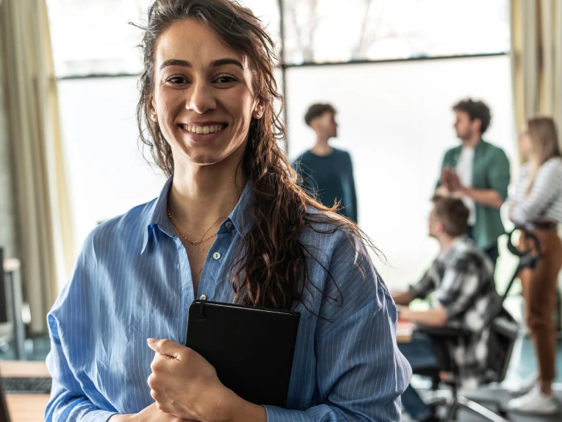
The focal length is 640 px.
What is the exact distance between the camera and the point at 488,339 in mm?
2667

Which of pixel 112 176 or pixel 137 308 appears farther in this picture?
pixel 112 176

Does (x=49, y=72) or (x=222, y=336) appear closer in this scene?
(x=222, y=336)

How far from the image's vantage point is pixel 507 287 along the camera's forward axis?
9.25ft

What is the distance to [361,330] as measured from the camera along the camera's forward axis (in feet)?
2.86

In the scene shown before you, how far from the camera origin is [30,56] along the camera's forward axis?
4.87 meters

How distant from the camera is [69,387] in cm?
106

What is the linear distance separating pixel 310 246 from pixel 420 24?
13.4ft

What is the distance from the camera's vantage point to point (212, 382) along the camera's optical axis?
85 cm

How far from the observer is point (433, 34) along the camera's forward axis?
4.64 meters

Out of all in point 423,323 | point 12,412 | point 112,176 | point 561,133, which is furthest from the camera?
point 112,176

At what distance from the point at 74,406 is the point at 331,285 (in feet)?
1.57

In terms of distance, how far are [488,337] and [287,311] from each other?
6.82 ft

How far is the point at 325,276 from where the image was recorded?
894mm

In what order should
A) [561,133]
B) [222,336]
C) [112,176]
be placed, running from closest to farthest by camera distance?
[222,336] < [561,133] < [112,176]

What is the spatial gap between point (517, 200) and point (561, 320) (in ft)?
5.02

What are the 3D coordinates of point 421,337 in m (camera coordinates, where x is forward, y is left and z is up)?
(2.90, -0.64, -0.58)

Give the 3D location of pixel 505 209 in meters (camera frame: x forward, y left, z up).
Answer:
(4.32, -1.53, 0.01)

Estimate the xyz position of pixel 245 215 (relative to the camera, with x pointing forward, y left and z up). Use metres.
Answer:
(0.97, 0.05, -0.01)

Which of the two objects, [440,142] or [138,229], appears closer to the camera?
[138,229]

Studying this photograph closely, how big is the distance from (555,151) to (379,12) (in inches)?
73.5

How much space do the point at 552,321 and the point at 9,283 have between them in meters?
3.13

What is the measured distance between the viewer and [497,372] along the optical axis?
269 cm
